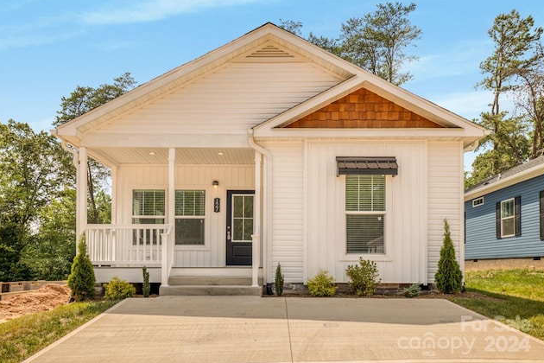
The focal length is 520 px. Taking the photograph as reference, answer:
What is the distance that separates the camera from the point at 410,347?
5755mm

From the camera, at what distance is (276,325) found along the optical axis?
688cm

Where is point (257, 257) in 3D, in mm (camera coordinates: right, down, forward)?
(-267, 1416, 9719)

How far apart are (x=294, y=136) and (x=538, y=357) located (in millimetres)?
5770

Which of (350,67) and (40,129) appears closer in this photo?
(350,67)

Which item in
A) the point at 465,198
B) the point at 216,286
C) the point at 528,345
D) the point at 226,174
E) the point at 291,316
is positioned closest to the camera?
the point at 528,345

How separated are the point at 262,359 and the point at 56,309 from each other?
460cm

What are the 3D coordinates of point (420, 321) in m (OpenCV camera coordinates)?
(2.03, 1.92, 7.09)

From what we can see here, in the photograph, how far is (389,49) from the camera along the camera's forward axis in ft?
90.7

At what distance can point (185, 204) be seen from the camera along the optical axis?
1253 centimetres

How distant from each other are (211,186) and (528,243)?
1047 centimetres

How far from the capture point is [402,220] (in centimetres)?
993

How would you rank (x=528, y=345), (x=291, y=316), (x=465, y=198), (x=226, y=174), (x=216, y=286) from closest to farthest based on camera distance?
(x=528, y=345)
(x=291, y=316)
(x=216, y=286)
(x=226, y=174)
(x=465, y=198)

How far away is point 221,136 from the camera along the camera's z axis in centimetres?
1037

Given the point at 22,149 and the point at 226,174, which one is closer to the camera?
the point at 226,174

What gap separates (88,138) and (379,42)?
67.1ft

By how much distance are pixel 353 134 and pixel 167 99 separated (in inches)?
151

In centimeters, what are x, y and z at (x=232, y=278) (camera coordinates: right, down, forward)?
(-75, 186, 994)

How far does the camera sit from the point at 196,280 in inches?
391

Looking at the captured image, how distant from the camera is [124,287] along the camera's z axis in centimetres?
964

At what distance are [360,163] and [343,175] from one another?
435 mm

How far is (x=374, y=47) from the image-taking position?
2746cm

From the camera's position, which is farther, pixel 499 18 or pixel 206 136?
pixel 499 18
